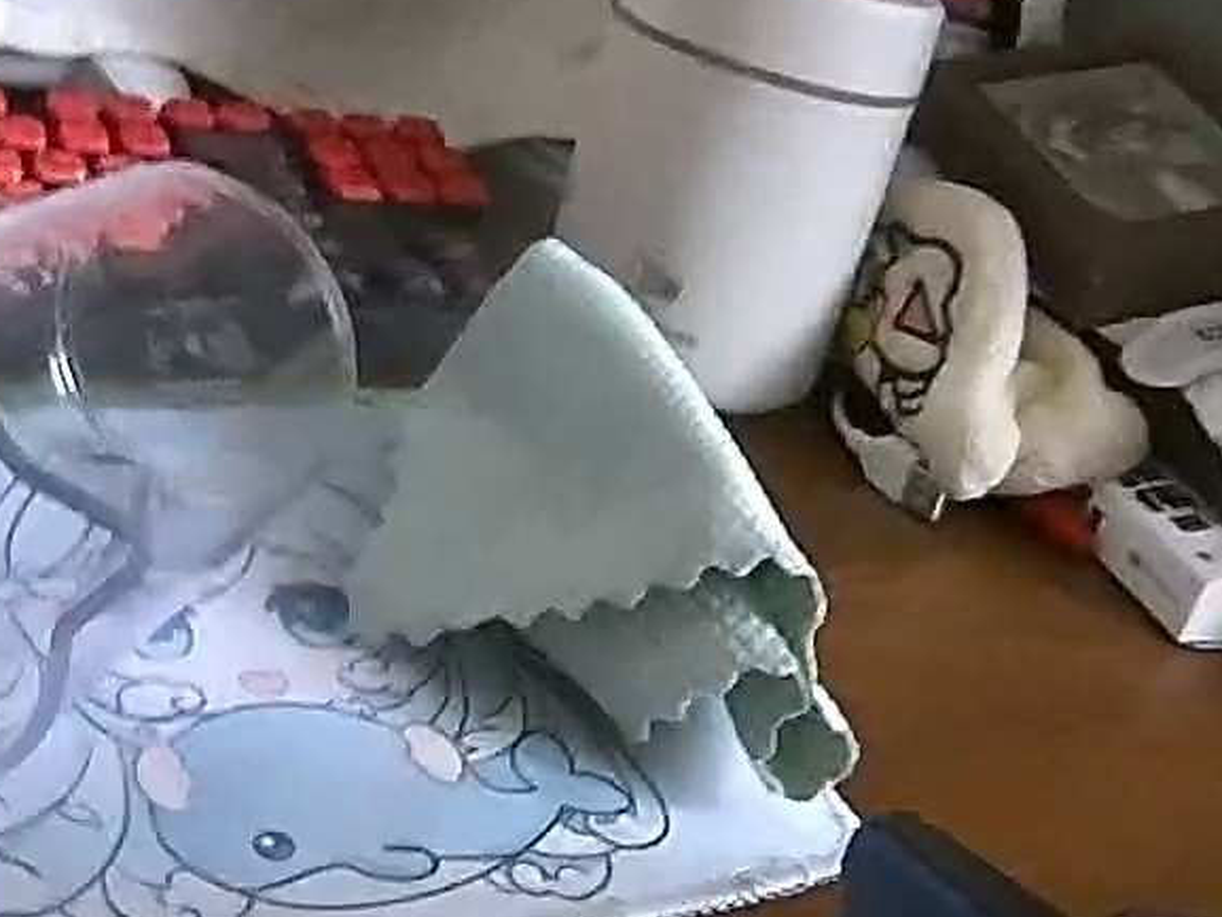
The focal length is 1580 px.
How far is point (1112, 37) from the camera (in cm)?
56.3
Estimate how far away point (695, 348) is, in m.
0.434
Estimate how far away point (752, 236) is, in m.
0.418
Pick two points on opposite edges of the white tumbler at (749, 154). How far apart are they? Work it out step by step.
Physical span: about 8.5 cm
Opposite edges: (592, 98), (879, 201)
Span in the image = sqrt((879 - 592)^2 + (201 - 98)^2) = 305 px
